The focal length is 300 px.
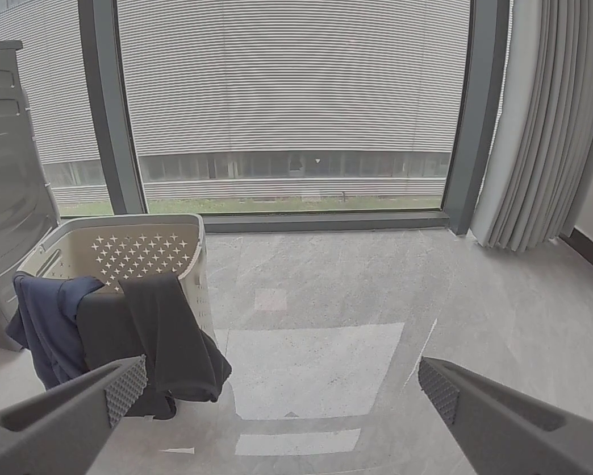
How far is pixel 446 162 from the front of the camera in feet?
4.20

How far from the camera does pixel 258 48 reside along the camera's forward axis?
0.96 m

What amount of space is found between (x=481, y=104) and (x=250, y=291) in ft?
3.73

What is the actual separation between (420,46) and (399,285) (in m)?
0.94

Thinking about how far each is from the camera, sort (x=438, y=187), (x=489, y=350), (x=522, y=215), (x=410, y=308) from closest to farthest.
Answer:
(x=489, y=350) < (x=410, y=308) < (x=522, y=215) < (x=438, y=187)

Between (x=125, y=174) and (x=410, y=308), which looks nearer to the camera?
(x=410, y=308)

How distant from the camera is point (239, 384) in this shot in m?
0.67

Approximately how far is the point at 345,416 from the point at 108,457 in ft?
1.71

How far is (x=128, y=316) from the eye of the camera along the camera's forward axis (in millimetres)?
457

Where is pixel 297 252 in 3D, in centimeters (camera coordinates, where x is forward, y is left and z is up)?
(115.9, -0.6, -6.0)

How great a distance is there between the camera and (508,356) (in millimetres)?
719

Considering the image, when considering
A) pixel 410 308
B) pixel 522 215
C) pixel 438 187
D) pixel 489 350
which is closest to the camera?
pixel 489 350

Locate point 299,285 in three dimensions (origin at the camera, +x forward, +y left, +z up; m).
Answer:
(0.994, -0.011, -0.163)

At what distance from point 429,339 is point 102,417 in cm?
88.1

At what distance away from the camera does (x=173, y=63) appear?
3.133 ft

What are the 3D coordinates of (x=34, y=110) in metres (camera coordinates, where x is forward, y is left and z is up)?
(0.940, 1.163, 0.547)

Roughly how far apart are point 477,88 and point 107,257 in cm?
143.4

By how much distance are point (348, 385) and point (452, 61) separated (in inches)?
49.67

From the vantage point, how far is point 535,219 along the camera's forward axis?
3.423ft

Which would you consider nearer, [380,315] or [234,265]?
[380,315]

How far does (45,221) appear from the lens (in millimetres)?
749

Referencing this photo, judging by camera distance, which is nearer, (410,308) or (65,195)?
(410,308)

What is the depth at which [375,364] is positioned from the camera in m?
0.73
